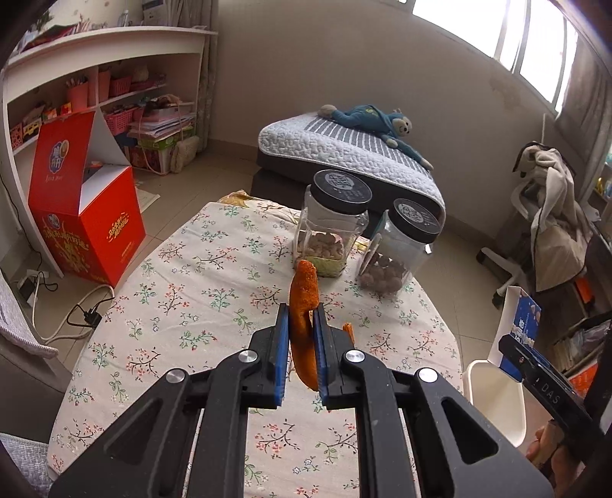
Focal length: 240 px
Work out how far the surface at <342, 265> is from the camera's viewpoint. Use centimetres.
Answer:
41.2 cm.
Work out how far the floral tablecloth at pixel <199, 291> is from the camera's viewpoint. Use centimetres.
Answer:
34.8 cm.
Work out how far the surface at <321, 431> is from the camera's viewpoint. Use centimetres.
Answer:
23.9 cm.
Work out how far the padded bench at pixel <344, 153> is from the camera's viewpoint. Use centimetres.
Answer:
59.2 cm.
Work out how far the surface at <476, 160> is from the camera's viewpoint. Use centimetres.
Answer:
93.6 cm.
Work out how far the surface at <375, 95> is from the camera's viewpoint. Use centimetres.
Answer:
89.9 cm.
How far does the surface at <191, 122> lie from the point of view of this shot? Use centimetres.
Answer:
97.6 cm.
